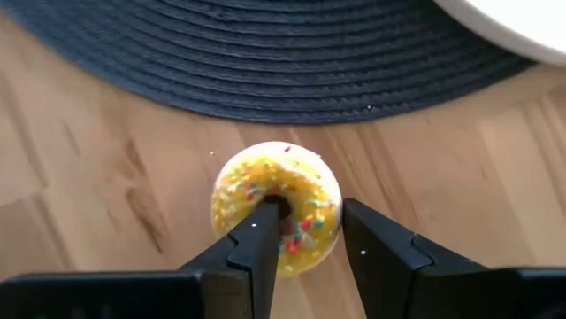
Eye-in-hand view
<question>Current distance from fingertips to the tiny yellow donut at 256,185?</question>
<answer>about 2.6 centimeters</answer>
